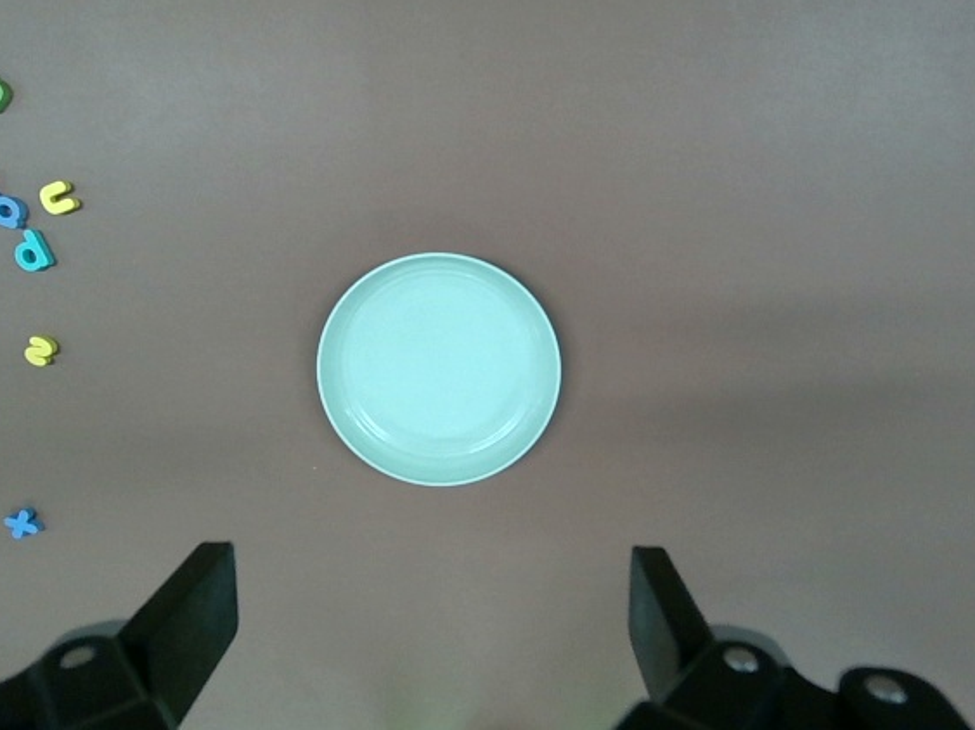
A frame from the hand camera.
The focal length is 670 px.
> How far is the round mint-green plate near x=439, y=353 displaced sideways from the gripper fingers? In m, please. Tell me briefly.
Close to 0.023 m left.
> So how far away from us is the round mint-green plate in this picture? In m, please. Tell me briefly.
Somewhere near 0.564 m.
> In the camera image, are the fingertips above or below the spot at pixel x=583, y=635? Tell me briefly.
The fingertips appear above the spot at pixel x=583, y=635 in the camera image.
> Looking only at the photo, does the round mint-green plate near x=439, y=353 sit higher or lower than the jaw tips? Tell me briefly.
In the photo, the round mint-green plate near x=439, y=353 appears higher than the jaw tips.
